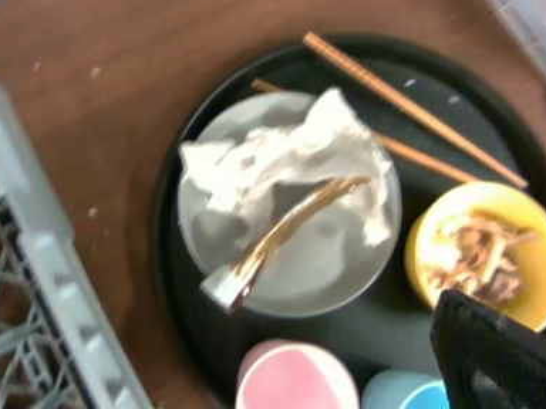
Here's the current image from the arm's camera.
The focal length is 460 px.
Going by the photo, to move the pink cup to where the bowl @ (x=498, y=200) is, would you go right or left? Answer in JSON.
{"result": "right"}
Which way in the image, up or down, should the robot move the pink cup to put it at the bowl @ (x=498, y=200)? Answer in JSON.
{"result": "up"}
